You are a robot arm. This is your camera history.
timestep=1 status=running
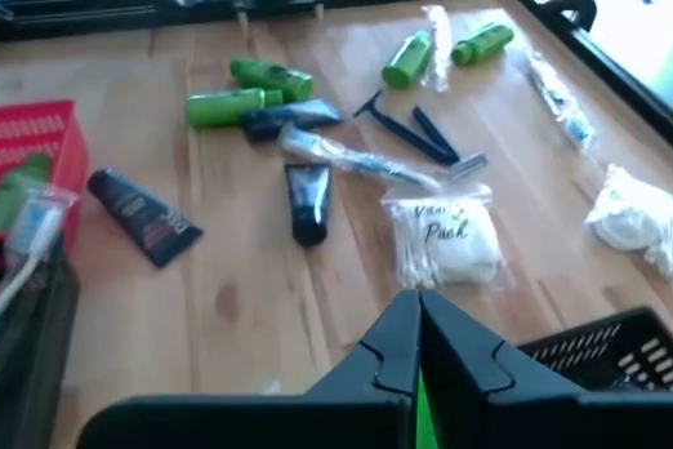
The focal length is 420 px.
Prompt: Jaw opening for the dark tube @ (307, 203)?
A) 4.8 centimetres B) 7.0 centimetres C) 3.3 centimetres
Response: C

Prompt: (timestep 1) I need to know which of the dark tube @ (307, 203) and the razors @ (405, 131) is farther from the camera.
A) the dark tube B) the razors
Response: B

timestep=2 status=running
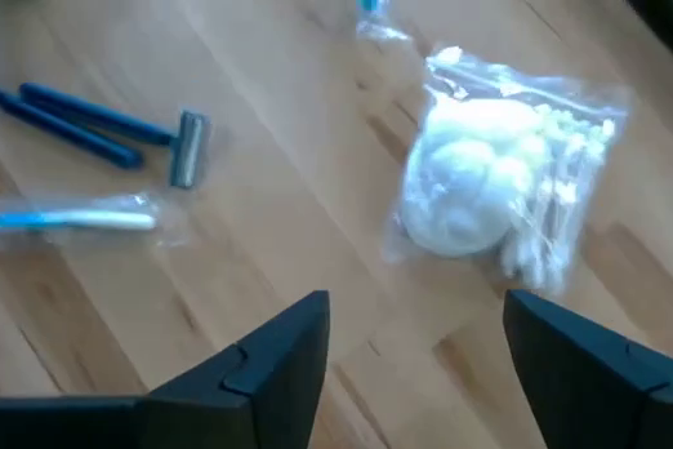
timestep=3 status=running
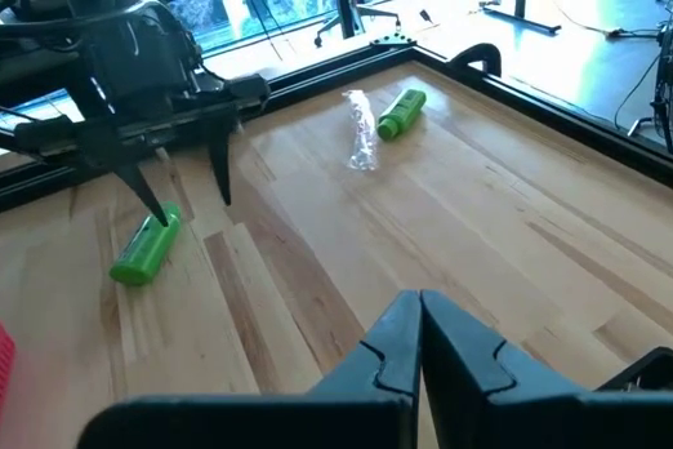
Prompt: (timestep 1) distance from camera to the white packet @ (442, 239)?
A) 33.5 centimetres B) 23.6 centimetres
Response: A

